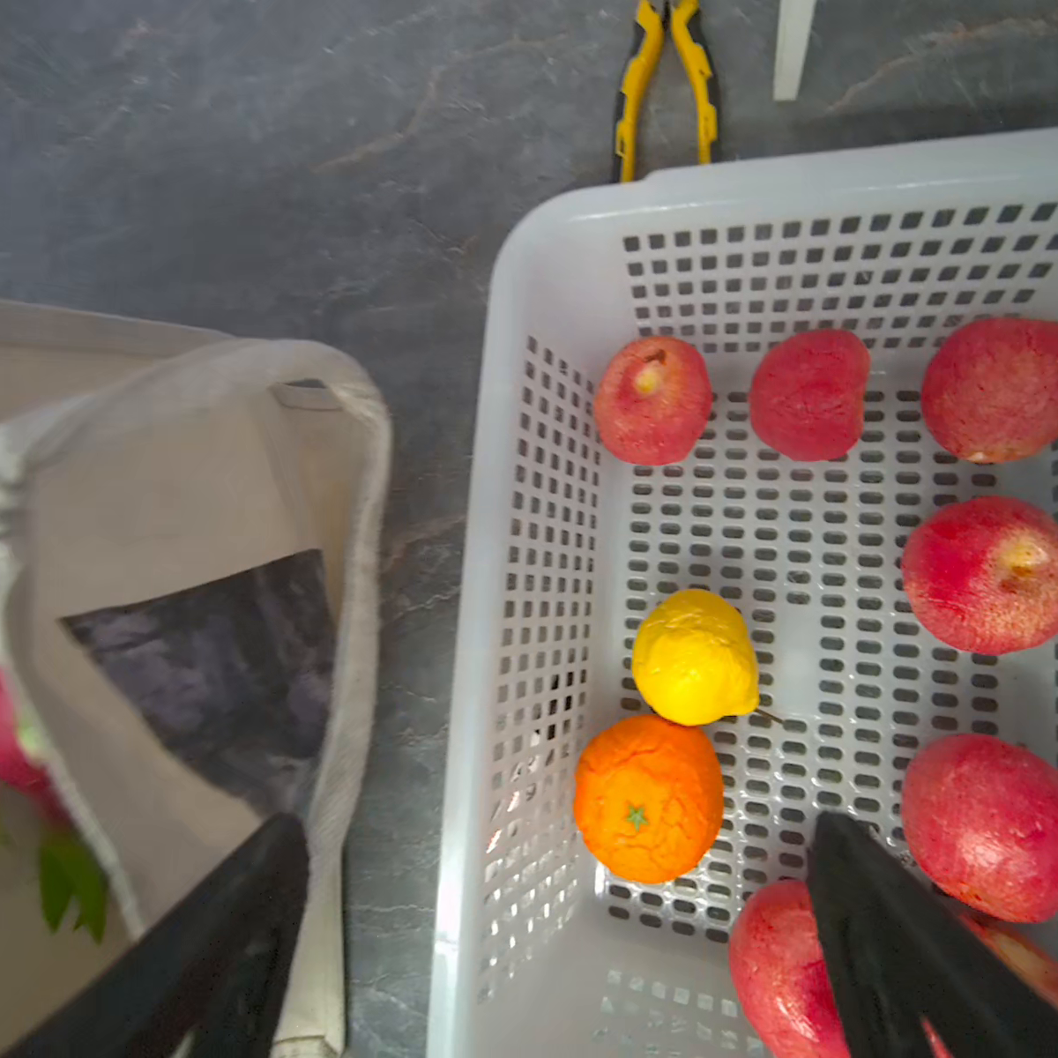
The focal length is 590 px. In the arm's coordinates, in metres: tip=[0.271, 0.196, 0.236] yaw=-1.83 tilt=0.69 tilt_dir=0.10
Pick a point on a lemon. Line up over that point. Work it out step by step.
Lemon: pixel (695, 654)
Where the gripper would land: (660, 701)
Error right in the image ≈ 0.015 m
Error up in the image ≈ 0.018 m
Image right, in the arm's axes = (cos(yaw), sin(yaw)) = (cos(-1.83), sin(-1.83)) = (-0.256, -0.967)
Image up, in the arm's axes = (-sin(yaw), cos(yaw)) = (0.967, -0.256)
Move = error right * image right + error up * image up = 0.015 * (-0.256, -0.967) + 0.018 * (0.967, -0.256) = (0.014, -0.019) m
Goal = tip + move = (0.271, 0.196) + (0.014, -0.019) = (0.285, 0.177) m
Length of the move = sqrt(0.014^2 + (-0.019)^2) = 0.024 m
Lined up before the move (within 0.02 m)? 0.024 >= 0.02, so no
